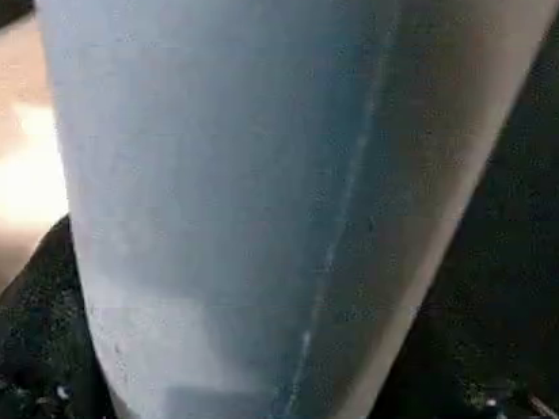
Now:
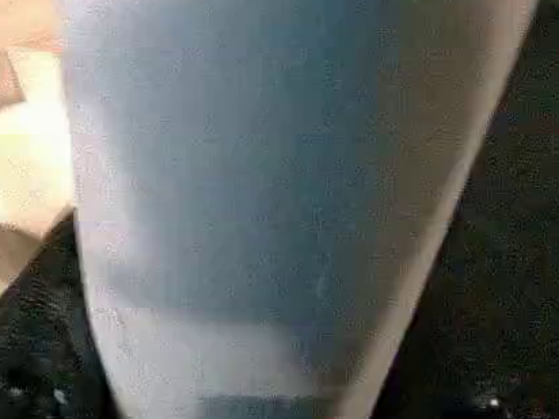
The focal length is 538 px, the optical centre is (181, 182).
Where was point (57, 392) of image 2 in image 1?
on the gripper
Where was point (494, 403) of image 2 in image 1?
on the gripper
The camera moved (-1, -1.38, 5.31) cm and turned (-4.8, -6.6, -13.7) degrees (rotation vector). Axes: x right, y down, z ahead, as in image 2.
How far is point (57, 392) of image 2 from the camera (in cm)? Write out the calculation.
Match in image 1: it moves with the camera, so can't triangulate
Depth ≈ 6.2 cm
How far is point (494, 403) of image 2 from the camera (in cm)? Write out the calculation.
Match in image 1: it moves with the camera, so can't triangulate
Depth ≈ 6.1 cm
